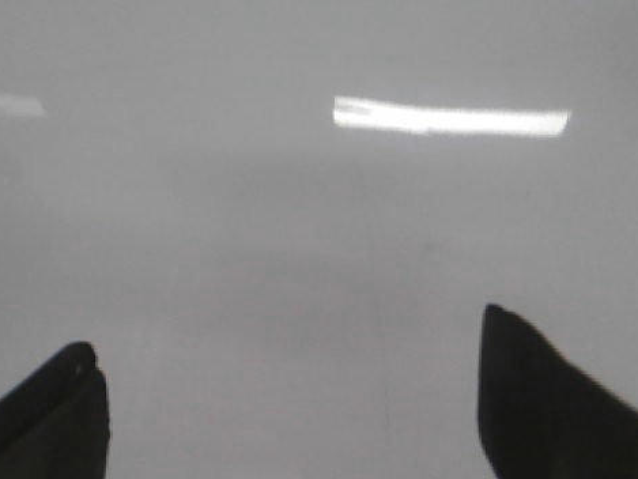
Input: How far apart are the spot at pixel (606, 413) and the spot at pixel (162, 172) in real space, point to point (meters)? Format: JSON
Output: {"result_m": 0.303}
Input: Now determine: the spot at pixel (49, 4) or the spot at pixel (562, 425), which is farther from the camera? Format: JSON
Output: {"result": "spot at pixel (49, 4)"}
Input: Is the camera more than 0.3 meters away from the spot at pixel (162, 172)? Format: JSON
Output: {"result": true}
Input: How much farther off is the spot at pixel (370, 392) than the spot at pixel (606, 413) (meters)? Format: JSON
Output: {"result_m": 0.278}
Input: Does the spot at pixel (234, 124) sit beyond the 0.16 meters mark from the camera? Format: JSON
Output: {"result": true}
